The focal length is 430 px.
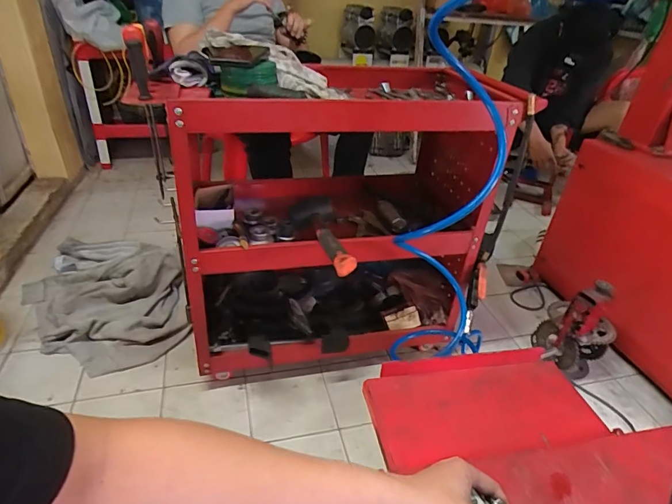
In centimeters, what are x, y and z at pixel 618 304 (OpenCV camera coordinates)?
(83.7, 15.6, 127.1)

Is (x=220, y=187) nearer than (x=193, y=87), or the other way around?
(x=193, y=87)

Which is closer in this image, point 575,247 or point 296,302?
point 296,302

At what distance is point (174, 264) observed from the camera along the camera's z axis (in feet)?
4.234

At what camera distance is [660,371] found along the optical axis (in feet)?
3.753

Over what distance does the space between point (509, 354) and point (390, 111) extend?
492 mm

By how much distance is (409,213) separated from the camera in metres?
1.214

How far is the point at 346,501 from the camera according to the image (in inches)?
13.48

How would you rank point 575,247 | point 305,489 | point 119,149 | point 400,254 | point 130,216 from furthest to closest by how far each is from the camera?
point 119,149 > point 130,216 > point 575,247 > point 400,254 > point 305,489

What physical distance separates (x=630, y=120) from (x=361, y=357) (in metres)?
1.032

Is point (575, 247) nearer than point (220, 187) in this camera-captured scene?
No

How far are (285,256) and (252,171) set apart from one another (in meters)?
0.688

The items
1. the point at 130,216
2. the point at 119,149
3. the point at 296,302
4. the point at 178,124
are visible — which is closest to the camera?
the point at 178,124

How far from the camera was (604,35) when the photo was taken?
1705 mm

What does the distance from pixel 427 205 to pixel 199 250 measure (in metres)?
0.639

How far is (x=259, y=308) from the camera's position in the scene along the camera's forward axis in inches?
43.13

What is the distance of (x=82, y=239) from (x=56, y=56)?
35.52 inches

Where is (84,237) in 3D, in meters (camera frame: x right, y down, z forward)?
(-0.882, -0.052, 1.507)

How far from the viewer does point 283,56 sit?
0.831 meters

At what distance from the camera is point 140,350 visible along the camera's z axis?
113.0 cm

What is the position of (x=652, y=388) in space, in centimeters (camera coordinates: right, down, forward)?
(85.8, 37.1, 116.4)

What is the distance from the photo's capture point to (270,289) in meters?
1.194

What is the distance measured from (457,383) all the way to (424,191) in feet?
2.127
